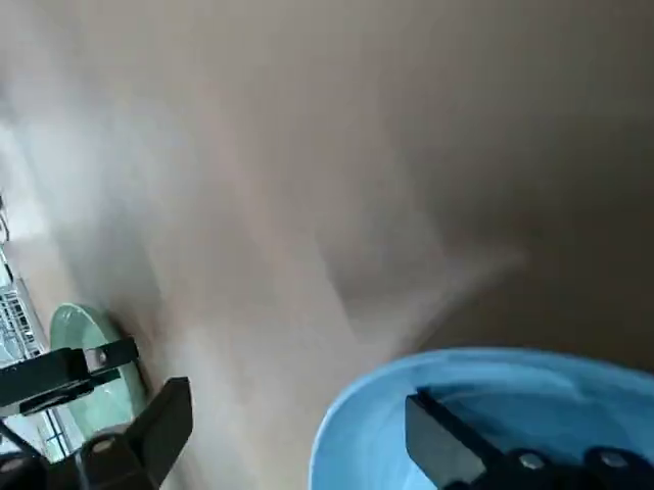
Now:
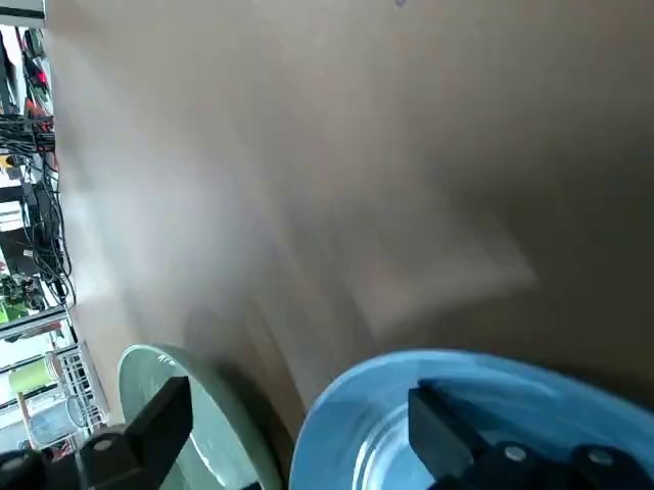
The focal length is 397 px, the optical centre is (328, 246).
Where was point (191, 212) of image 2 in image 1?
[105, 152]
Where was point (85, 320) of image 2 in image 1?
[19, 258]
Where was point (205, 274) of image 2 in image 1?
[118, 206]
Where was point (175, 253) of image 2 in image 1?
[95, 188]
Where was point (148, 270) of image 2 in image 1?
[74, 203]
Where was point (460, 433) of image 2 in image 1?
on the gripper
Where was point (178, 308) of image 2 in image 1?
[100, 238]
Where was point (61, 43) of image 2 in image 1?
out of view
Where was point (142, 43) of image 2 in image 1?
out of view
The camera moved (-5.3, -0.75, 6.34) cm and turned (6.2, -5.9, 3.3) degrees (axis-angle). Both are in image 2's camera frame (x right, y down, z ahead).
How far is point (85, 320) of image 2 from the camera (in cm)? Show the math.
In image 1: (19, 258)
Lens distortion: small
Without the rotation = (19, 258) rotated by (-6.2, 5.9, -3.3) degrees = (79, 315)
Shift in x = 79 - 85 = -6 px, too small to triangulate
Estimated depth ~ 94.3 cm
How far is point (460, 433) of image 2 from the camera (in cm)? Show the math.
In image 1: it moves with the camera, so can't triangulate
Estimated depth ~ 10.3 cm
